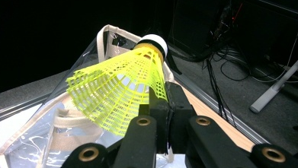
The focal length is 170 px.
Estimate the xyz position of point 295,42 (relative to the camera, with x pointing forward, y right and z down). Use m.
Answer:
(1.311, 1.169, -0.335)

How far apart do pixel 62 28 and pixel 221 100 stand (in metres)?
1.241

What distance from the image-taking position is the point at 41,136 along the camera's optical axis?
0.976 ft

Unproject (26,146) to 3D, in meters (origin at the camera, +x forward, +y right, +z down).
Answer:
(0.322, -0.240, 0.123)

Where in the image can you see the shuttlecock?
[120, 90]

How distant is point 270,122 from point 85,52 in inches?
54.62

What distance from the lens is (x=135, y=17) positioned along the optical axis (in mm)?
1437

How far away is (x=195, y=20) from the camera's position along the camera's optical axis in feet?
4.821

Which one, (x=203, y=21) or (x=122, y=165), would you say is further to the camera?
(x=203, y=21)

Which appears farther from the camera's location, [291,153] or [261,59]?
[261,59]

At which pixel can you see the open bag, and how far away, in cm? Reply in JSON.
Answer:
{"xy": [45, 146], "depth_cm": 23.3}

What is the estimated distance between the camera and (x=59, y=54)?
1.102 metres

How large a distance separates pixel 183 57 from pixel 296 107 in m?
1.012

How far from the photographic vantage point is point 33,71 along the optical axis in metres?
1.046

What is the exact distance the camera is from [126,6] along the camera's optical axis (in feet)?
4.171

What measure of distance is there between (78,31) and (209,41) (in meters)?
1.179

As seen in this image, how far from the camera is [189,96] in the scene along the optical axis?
18.75 inches

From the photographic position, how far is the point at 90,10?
1094 millimetres

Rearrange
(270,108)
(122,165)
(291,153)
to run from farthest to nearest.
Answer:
(270,108) > (291,153) > (122,165)
